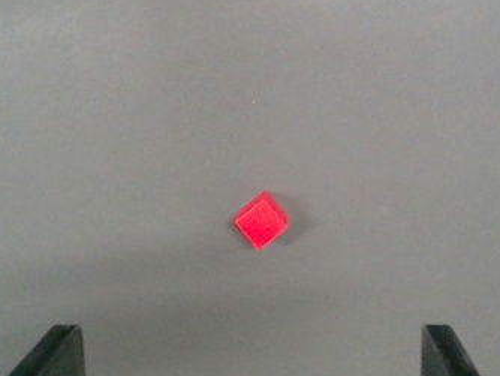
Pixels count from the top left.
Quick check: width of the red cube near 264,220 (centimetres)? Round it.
Probably around 4 centimetres.
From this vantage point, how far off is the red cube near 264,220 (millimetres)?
I'd estimate 544 millimetres.
